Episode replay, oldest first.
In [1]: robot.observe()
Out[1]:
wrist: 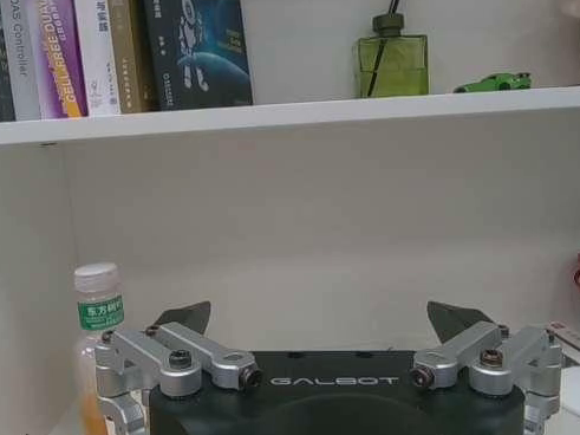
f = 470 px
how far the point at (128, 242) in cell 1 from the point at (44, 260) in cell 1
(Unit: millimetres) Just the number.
121
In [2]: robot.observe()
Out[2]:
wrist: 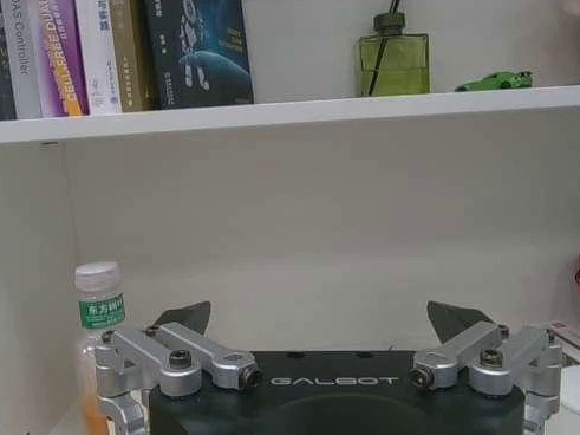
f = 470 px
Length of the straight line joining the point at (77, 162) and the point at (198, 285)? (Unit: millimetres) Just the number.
236
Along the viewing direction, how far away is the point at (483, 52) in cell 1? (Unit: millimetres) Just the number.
637
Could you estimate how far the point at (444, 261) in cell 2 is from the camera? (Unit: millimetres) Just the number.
686
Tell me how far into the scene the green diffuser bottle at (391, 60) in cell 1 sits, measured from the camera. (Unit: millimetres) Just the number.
594
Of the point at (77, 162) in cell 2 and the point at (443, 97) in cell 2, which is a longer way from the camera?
point at (77, 162) in cell 2
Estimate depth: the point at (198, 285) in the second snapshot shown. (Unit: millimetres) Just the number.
671
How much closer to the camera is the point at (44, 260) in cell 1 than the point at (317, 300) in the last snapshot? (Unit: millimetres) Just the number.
131
